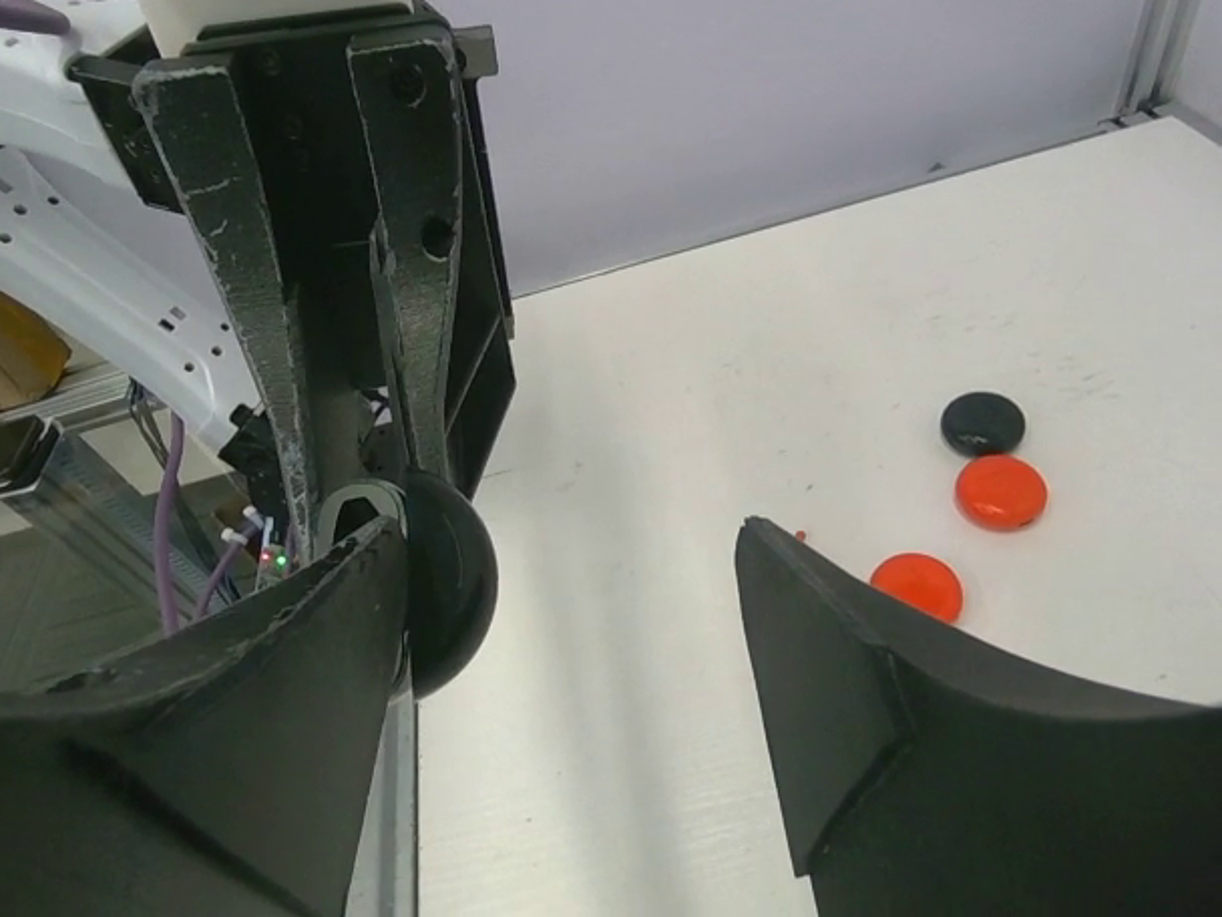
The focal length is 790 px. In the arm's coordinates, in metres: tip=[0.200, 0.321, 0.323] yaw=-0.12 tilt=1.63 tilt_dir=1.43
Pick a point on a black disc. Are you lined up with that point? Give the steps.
Black disc: pixel (983, 423)
Going straight down, the gripper lands at: (728, 909)
Offset right in the picture ≈ 0.197 m
Offset up in the picture ≈ 0.257 m
Picture right, in the arm's axes = (cos(yaw), sin(yaw)) = (cos(-0.12), sin(-0.12)) = (0.993, -0.120)
Picture up, in the arm's axes = (-sin(yaw), cos(yaw)) = (0.120, 0.993)
Move = offset right × picture right + offset up × picture up = 0.197 × (0.993, -0.120) + 0.257 × (0.120, 0.993) = (0.226, 0.232) m
Target = tip + move = (0.200, 0.321) + (0.226, 0.232) = (0.426, 0.553) m
Length of the move = √(0.226² + 0.232²) = 0.324 m
Lined up (within 0.02 m)? 0.324 ≥ 0.02, so no
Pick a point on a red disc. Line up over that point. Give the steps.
Red disc: pixel (925, 584)
Going straight down, the gripper lands at: (728, 909)
Offset right in the picture ≈ 0.130 m
Offset up in the picture ≈ 0.149 m
Picture right, in the arm's axes = (cos(yaw), sin(yaw)) = (cos(-0.12), sin(-0.12)) = (0.993, -0.120)
Picture up, in the arm's axes = (-sin(yaw), cos(yaw)) = (0.120, 0.993)
Move = offset right × picture right + offset up × picture up = 0.130 × (0.993, -0.120) + 0.149 × (0.120, 0.993) = (0.147, 0.132) m
Target = tip + move = (0.200, 0.321) + (0.147, 0.132) = (0.347, 0.453) m
Length of the move = √(0.147² + 0.132²) = 0.198 m
Lined up before the move (within 0.02 m)? 0.198 ≥ 0.02, so no
